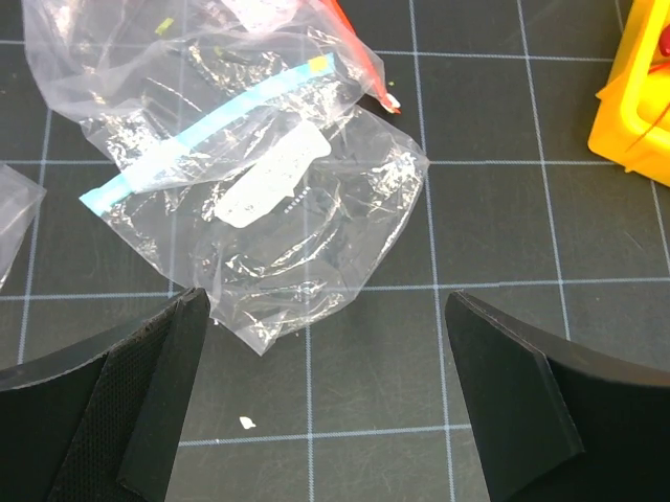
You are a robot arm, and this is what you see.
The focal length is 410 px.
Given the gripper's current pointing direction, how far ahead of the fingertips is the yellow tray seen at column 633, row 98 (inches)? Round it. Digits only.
8
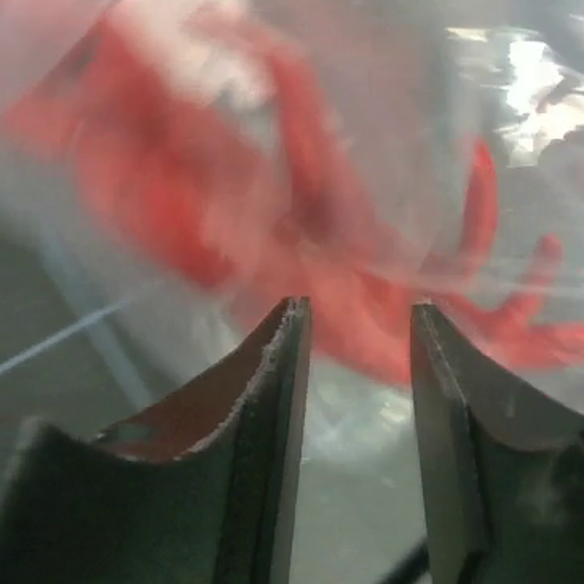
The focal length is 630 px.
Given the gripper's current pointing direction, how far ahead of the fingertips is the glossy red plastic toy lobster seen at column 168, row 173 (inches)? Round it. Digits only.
5
